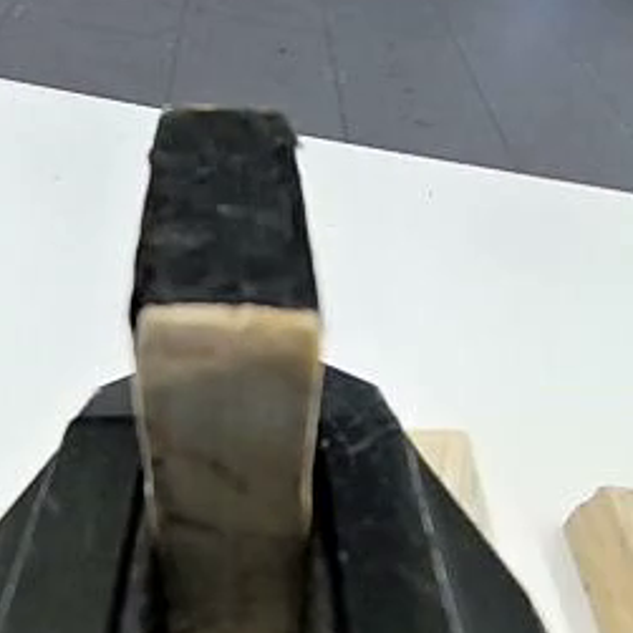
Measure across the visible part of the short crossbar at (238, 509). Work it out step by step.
True size ≈ 1.3 cm
Edge pixels: (147, 509), (311, 509)
Size in pixels = 311 - 147 = 164 px
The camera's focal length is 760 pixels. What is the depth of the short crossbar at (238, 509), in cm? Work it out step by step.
Depth = focal length * true size / size in pixels = 760 * 1.3 / 164 = 6.0 cm
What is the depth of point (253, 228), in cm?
6.0
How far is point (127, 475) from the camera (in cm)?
7.0
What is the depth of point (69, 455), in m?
0.07
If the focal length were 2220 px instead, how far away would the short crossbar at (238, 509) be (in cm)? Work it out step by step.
Depth = focal length * true size / size in pixels = 2220 * 1.3 / 164 = 17.6 cm
